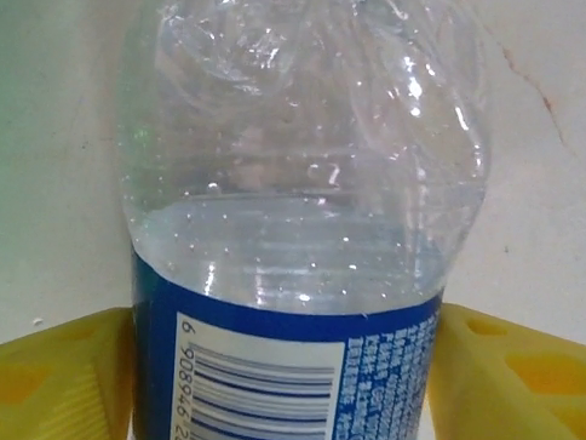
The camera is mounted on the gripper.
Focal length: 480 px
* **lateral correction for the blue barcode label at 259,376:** left 3 millimetres
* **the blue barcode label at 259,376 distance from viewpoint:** 68 millimetres
